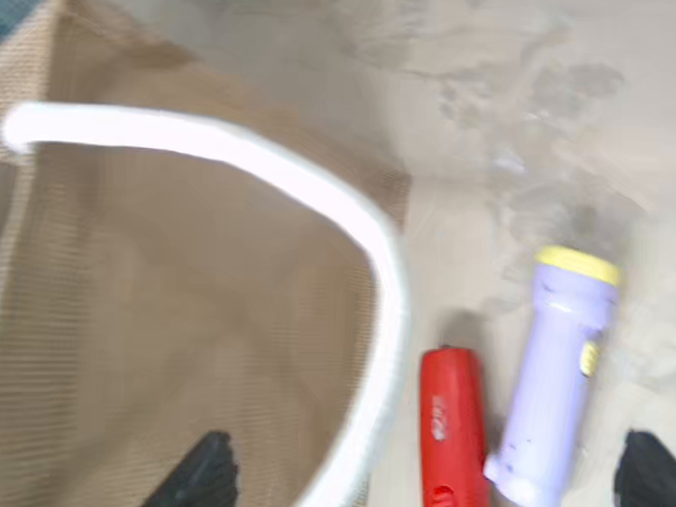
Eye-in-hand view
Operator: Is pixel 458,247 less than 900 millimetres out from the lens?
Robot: Yep.
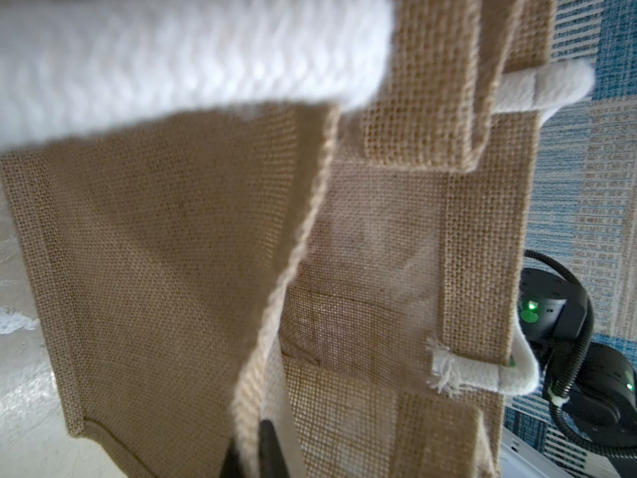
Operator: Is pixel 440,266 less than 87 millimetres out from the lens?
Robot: Nope.
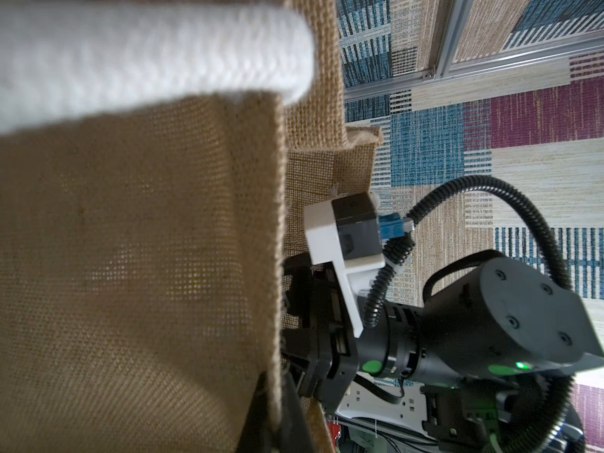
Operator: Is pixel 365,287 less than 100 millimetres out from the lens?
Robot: Nope.
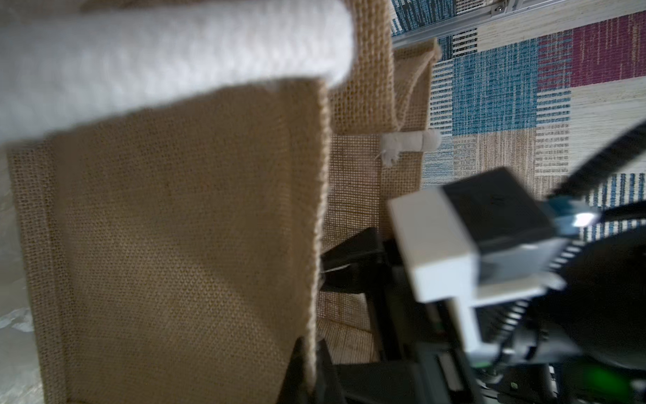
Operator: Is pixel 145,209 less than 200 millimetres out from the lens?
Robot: Yep.
